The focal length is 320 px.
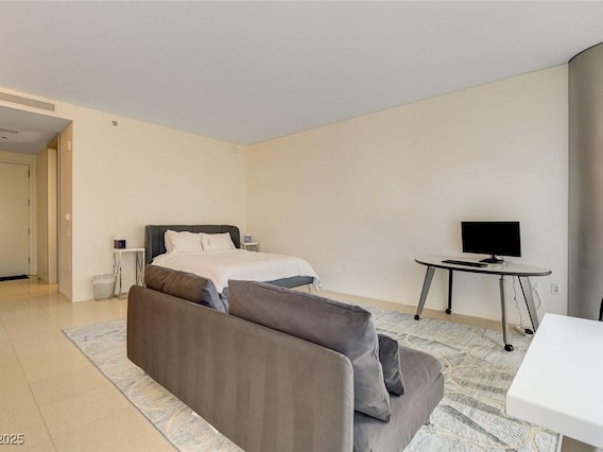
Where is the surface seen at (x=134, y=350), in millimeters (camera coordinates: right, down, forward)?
(-1234, 920, 2342)

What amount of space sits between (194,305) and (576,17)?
11.7ft

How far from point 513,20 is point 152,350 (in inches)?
145

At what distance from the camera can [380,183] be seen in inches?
182

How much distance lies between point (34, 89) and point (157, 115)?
1.42 m

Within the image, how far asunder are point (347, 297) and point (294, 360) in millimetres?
3709

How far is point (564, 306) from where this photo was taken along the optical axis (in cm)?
327

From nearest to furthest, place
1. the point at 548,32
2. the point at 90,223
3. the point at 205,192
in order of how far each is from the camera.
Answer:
the point at 548,32, the point at 90,223, the point at 205,192

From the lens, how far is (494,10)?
2400 mm

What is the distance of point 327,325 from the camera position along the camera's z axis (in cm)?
125

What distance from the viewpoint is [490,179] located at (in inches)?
145

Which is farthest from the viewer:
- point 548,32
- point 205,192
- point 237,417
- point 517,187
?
point 205,192

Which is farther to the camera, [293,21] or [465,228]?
[465,228]

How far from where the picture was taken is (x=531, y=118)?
3419mm

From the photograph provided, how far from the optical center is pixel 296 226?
18.9 ft

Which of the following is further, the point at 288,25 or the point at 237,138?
the point at 237,138

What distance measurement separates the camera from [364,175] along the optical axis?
4.80 m

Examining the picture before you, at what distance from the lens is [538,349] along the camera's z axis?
1074mm

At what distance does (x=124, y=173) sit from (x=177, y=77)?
2145 mm

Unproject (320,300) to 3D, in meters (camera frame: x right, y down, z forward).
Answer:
(0.08, 0.31, 1.33)

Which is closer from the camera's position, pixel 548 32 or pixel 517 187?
pixel 548 32

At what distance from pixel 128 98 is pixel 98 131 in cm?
97

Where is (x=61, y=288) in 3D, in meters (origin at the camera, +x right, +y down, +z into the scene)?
(-3.82, 0.98, 5.04)
